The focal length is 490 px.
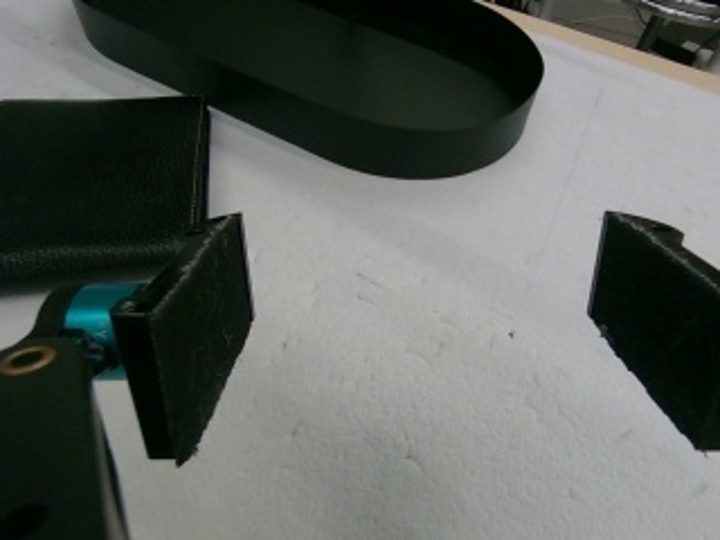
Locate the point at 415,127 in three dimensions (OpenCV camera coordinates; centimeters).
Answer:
(3.1, -7.9, 26.9)

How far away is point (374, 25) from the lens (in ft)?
1.095

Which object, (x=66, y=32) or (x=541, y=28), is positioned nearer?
(x=66, y=32)

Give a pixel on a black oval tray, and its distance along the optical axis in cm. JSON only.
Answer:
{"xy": [356, 77], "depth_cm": 29.5}

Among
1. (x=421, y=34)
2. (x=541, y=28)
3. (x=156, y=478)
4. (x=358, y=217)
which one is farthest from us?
(x=541, y=28)

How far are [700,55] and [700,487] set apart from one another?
199.0 cm

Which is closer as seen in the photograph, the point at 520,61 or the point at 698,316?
the point at 698,316

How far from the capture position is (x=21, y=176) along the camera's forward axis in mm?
201

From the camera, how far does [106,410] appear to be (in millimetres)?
160

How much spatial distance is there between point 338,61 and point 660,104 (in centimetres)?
20.8

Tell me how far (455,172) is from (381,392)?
0.122 metres

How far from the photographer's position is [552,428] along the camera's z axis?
165mm

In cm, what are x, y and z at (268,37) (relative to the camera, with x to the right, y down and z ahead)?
(-5.8, -15.0, 31.7)

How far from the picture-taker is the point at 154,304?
71 mm

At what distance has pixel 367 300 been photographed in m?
0.194

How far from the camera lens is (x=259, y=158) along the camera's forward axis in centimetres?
24.2

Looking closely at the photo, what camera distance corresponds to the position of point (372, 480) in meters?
0.152

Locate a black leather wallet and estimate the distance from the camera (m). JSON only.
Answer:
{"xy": [64, 196], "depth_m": 0.195}

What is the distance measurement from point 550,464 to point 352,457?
65 mm
